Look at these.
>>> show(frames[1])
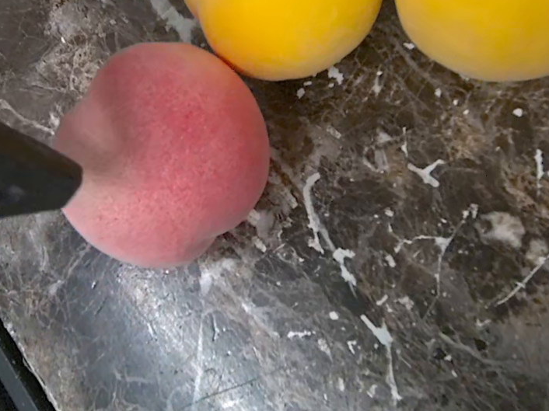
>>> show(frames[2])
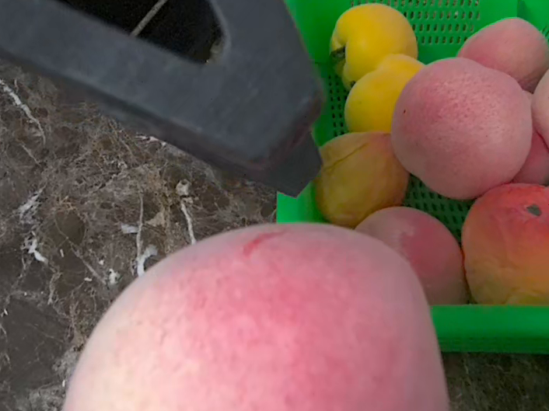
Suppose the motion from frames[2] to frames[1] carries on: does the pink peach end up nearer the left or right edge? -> Left.
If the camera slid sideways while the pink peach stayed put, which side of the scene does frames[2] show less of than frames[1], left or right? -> Right.
